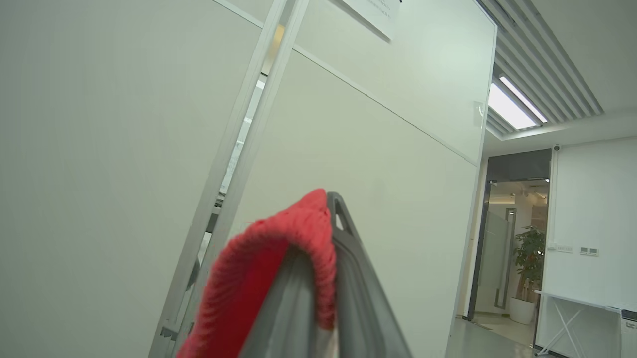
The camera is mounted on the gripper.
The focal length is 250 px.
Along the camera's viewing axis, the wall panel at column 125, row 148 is 50.0 centimeters out.
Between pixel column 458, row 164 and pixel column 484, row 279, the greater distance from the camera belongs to pixel column 484, row 279.
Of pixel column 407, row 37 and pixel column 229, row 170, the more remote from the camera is pixel column 407, row 37.
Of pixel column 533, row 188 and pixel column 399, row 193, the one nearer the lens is pixel column 399, row 193.
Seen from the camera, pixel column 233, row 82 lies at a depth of 60.8 centimeters.
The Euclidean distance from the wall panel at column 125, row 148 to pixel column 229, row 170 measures 21.4 centimeters.
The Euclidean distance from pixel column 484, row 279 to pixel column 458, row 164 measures 322.1 centimeters.
